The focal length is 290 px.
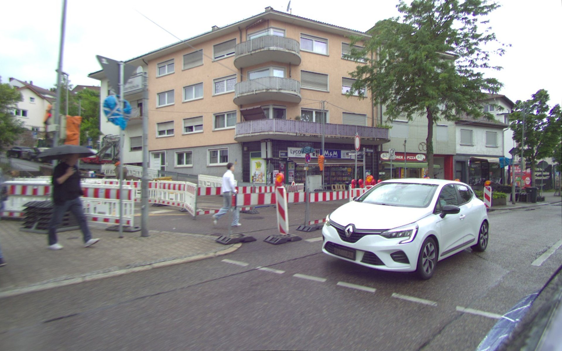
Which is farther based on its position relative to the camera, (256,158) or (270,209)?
(256,158)

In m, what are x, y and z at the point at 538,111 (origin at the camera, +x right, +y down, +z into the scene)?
(19.24, -4.28, 21.43)

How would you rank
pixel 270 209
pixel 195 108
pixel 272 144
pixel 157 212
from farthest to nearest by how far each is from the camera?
pixel 195 108
pixel 272 144
pixel 270 209
pixel 157 212

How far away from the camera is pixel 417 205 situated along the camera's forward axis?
4.57 meters

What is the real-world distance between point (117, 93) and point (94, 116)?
122 feet

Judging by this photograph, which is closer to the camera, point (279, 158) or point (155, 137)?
point (279, 158)

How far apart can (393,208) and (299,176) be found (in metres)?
18.8

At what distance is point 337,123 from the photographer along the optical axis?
69.7ft

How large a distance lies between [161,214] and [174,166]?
56.7 ft

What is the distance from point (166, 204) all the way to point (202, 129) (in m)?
12.6

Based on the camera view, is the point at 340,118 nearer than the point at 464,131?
Yes

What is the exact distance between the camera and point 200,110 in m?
24.4

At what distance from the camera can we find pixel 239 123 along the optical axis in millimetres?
20632

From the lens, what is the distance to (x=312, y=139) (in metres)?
21.9

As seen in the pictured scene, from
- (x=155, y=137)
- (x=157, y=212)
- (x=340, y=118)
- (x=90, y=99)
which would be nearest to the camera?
(x=157, y=212)

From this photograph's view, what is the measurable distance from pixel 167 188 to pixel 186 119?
14.6 meters

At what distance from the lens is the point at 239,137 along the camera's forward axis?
68.7 feet

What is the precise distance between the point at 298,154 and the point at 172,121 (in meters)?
12.4

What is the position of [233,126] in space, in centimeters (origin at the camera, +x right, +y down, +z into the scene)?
(-344, -343, 2265)

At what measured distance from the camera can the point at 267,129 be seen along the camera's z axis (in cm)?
1941

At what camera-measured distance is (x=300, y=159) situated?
20.9m

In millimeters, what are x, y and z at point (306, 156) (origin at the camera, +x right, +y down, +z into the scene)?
(1889, -971, 18501)

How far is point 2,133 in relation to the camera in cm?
2475
